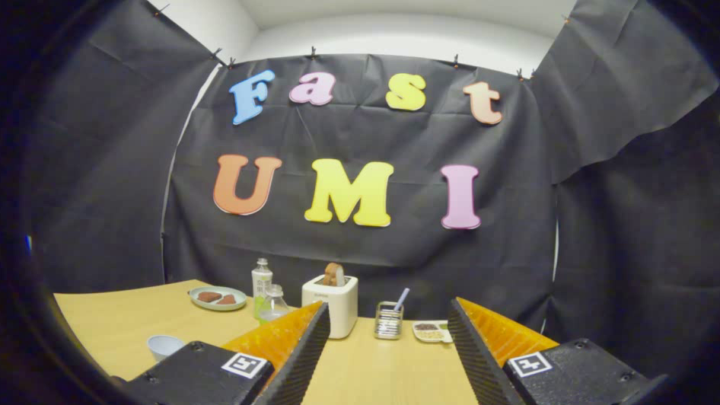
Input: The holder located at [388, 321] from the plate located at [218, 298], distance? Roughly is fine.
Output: Estimated: 59 centimetres.
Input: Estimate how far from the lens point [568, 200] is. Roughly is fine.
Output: The camera is 68 centimetres from point [568, 200].
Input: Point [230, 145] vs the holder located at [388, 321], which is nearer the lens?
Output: The holder located at [388, 321] is closest.
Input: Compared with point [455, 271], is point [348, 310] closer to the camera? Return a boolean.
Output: true
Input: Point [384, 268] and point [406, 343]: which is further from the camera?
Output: Point [384, 268], I'd say.
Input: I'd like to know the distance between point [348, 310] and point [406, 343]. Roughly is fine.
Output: Approximately 19 centimetres.
